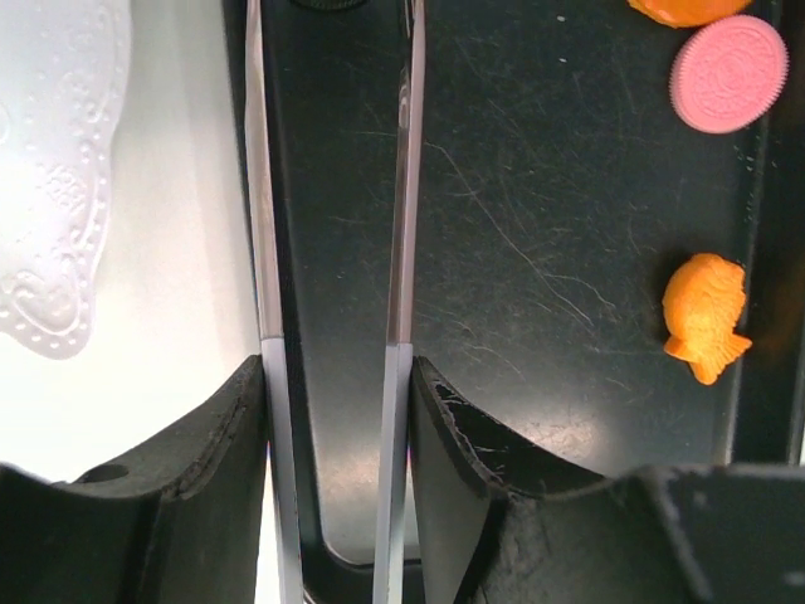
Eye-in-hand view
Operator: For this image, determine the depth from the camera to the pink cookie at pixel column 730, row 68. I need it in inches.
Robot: 8.7 in
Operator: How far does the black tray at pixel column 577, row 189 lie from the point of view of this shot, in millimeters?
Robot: 240 mm
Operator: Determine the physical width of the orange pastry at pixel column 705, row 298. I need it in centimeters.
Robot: 3.2 cm
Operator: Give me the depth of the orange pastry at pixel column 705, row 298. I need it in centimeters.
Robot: 23.4 cm
